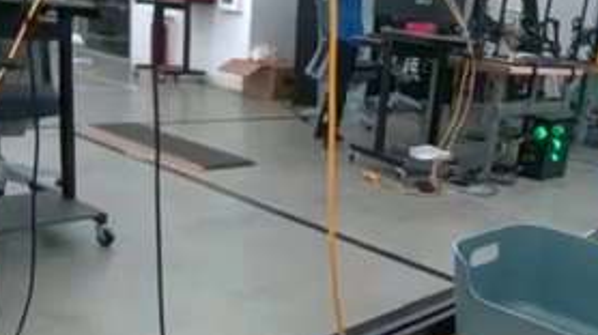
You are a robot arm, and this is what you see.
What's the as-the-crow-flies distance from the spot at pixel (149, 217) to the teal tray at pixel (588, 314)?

The spot at pixel (149, 217) and the teal tray at pixel (588, 314) sit about 2860 mm from each other.

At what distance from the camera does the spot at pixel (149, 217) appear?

The distance from the camera to the spot at pixel (149, 217) is 3274 mm.

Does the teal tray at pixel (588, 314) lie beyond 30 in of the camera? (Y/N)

N

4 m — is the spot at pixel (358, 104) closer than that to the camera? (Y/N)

N

